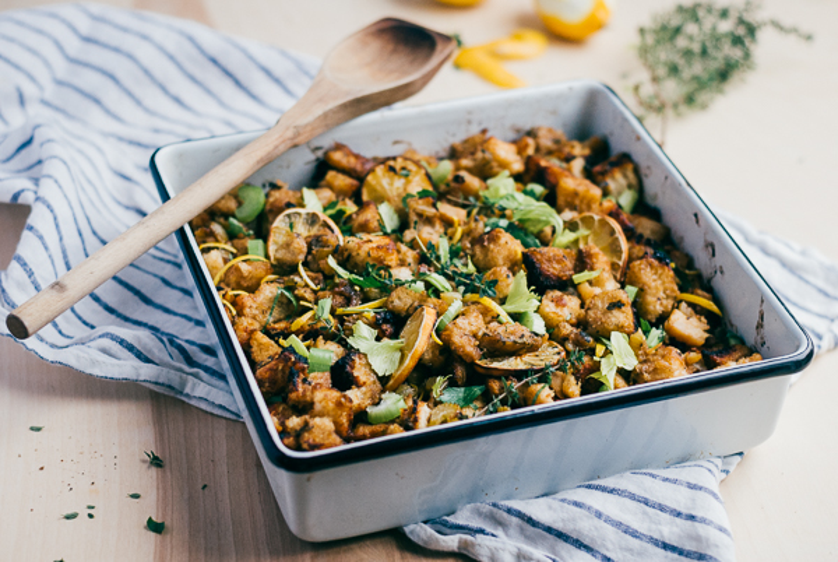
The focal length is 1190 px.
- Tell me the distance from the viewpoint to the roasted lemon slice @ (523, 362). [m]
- 0.575m
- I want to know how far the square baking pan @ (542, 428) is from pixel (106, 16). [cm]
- 49.9cm
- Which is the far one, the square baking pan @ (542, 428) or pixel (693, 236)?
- pixel (693, 236)
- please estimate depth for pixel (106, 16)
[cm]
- 85.6cm
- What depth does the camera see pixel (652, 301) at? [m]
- 0.628m
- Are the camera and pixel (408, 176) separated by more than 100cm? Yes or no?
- no
